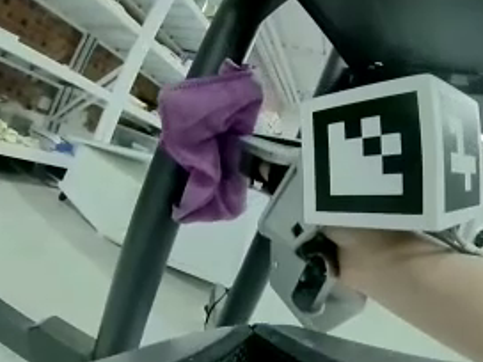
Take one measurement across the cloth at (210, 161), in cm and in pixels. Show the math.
Actual span ~ 13.1 cm
Endpoints: (210, 75), (210, 220)
Span in pixels = 220 - 75 = 145 px
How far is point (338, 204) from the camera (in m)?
0.121
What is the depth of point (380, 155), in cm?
10.7
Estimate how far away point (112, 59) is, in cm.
193.4
